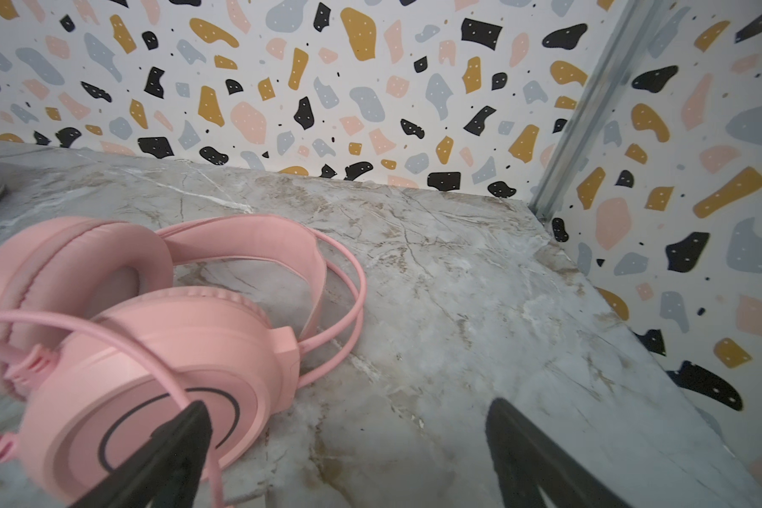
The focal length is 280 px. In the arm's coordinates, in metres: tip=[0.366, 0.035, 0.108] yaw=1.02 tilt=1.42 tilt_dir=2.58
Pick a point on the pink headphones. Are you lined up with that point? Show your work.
Pink headphones: pixel (80, 269)
Spot straight below the gripper: below the image
Offset right in the image ≈ -0.131 m
Offset up in the image ≈ 0.063 m
Image right, in the arm's axes = (cos(yaw), sin(yaw)) = (cos(1.02), sin(1.02)) = (0.523, 0.852)
Image up, in the arm's axes = (-sin(yaw), cos(yaw)) = (-0.852, 0.523)
Move = offset right × image right + offset up × image up = -0.131 × (0.523, 0.852) + 0.063 × (-0.852, 0.523) = (-0.122, -0.079) m
New position = tip + move = (0.366, 0.035) + (-0.122, -0.079) = (0.244, -0.044) m
Length of the move = √((-0.122)² + (-0.079)²) = 0.145 m
Lined up (within 0.02 m)? 0.145 ≥ 0.02, so no
